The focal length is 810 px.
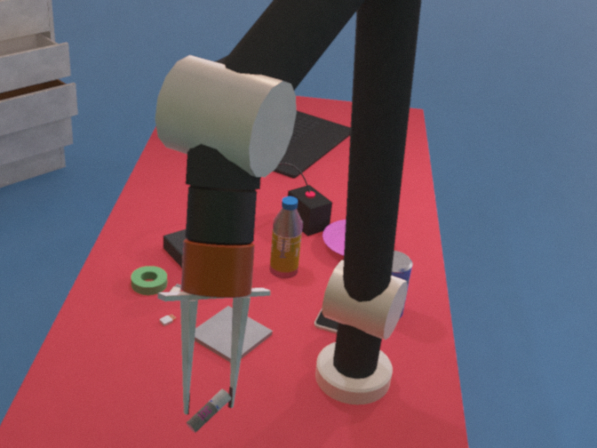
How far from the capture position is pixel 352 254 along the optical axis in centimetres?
117.7

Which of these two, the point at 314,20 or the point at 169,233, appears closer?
the point at 314,20

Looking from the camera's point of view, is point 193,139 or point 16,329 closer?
point 193,139

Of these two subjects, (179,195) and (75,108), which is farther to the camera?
(75,108)

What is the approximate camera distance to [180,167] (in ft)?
6.349

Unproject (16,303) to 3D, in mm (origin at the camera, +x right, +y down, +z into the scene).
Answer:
(-838, 236, 2403)

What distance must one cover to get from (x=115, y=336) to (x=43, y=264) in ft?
4.153

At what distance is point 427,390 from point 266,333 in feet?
0.972

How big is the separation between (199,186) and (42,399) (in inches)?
26.09

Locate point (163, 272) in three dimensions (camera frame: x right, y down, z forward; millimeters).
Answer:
(-257, 93, 1547)

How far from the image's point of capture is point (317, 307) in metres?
1.526

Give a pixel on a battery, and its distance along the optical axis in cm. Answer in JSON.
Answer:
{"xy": [208, 411], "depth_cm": 81.9}

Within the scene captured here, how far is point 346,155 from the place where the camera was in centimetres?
206.0

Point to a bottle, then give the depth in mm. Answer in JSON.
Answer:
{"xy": [286, 240], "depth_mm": 1545}

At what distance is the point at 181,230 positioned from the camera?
5.397 ft

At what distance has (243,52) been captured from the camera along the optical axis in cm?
78.4

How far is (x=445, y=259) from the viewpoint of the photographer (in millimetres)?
2786

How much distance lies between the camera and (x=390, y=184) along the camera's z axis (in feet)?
3.546

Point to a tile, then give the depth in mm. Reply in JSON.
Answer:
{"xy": [220, 334], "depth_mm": 1423}

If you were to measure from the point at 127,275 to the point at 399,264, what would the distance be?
52.4 centimetres
